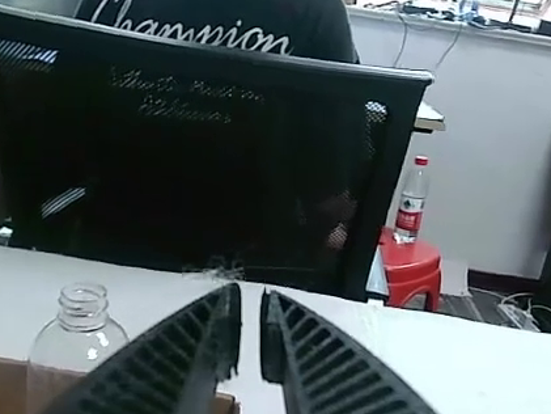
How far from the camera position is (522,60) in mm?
2138

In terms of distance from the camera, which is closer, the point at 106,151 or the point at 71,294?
the point at 71,294

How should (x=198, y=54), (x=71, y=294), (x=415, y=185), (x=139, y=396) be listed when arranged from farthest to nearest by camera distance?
(x=415, y=185) → (x=198, y=54) → (x=71, y=294) → (x=139, y=396)

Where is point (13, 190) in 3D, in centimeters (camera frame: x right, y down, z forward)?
(-32.0, -2.0, 72.4)

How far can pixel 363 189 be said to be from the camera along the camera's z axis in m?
0.698

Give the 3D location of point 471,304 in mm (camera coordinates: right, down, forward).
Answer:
(704, 350, 2117)

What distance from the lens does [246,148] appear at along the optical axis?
0.661 meters

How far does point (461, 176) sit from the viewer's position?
7.448 ft

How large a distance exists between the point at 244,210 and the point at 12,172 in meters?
0.281

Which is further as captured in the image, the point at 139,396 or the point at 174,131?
the point at 174,131

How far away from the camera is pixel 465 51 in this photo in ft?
7.031

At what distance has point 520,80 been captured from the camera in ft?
7.082

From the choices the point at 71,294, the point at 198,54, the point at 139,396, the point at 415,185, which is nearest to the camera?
the point at 139,396

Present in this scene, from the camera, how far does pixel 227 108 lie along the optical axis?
63.8 cm

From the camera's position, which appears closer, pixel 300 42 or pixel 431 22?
pixel 300 42

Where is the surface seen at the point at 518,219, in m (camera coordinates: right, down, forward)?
(0.951, 0.049, 2.309)

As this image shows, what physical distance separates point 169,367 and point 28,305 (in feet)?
1.131

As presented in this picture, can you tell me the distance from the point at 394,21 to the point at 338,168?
1.621 metres

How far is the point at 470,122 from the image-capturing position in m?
2.211

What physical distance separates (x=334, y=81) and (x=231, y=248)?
0.257 metres

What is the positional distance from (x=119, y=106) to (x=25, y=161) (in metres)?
0.146

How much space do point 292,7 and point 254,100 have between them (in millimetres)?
194

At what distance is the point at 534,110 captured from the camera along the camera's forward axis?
7.166 ft
